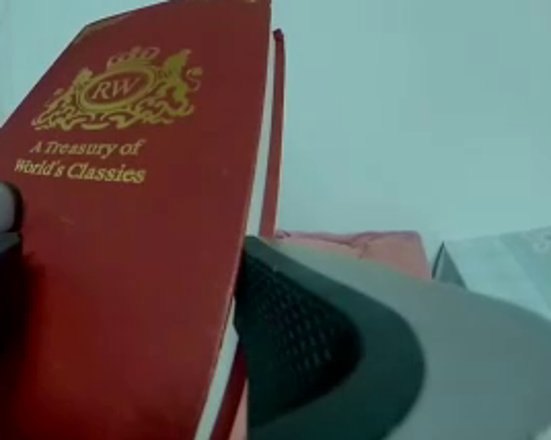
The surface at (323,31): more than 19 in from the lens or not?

Yes.

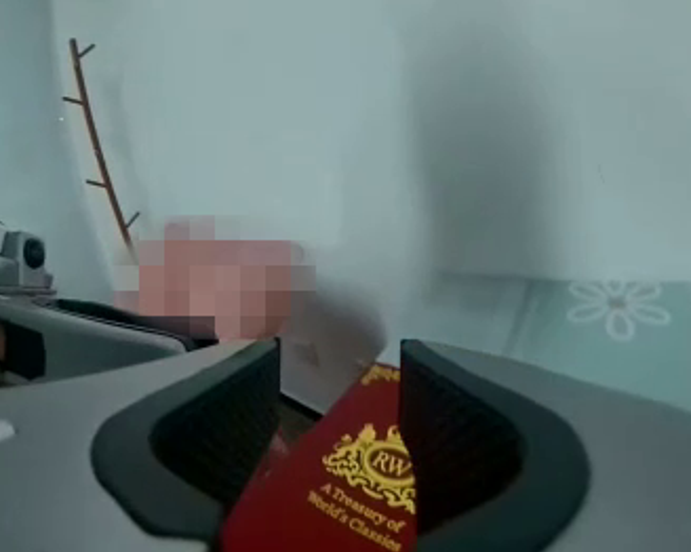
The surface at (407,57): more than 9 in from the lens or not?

Yes.

